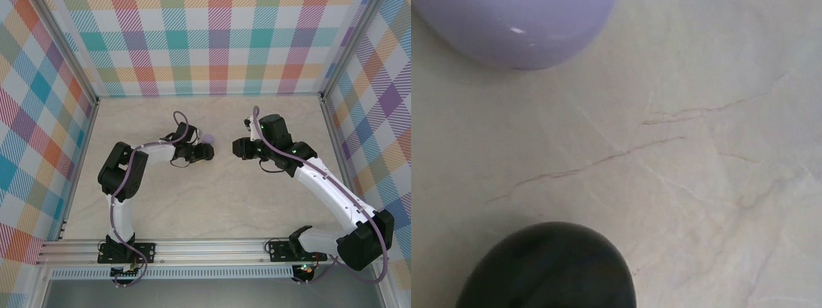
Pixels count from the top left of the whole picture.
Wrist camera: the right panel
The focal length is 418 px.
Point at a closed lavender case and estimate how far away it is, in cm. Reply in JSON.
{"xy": [509, 1], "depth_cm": 7.7}
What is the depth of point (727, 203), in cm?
15.5
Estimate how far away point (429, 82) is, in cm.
8.7
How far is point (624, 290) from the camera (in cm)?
9.6
